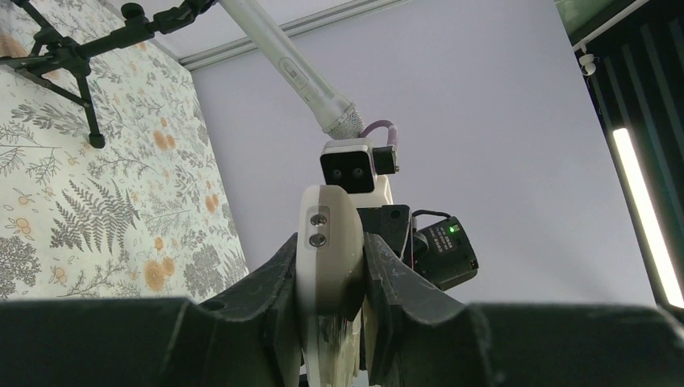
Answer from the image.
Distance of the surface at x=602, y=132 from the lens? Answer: 84.5 cm.
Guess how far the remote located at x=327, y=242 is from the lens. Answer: 10.8 cm.
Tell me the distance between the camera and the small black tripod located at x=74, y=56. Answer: 37.2 cm.
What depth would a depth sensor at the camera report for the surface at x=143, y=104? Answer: 61.6 cm.
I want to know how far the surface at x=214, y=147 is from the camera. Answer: 91.2 cm.
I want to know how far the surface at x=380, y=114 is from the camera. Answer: 88.5 cm.
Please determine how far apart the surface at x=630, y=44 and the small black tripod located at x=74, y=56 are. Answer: 266.2 cm.
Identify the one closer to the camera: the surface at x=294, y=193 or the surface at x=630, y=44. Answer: The surface at x=294, y=193.
